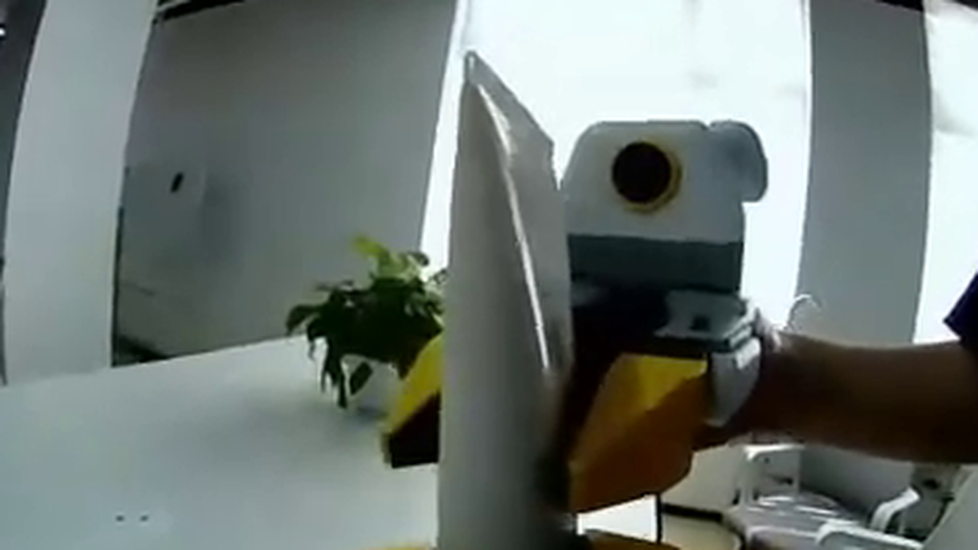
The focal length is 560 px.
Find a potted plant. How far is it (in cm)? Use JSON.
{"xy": [372, 325], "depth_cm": 105.2}
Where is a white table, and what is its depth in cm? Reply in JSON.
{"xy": [30, 496], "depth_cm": 50.5}
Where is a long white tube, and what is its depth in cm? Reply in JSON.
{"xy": [503, 443], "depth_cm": 9.4}
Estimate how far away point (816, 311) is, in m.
2.10
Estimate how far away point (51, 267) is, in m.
2.21
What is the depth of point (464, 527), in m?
0.10
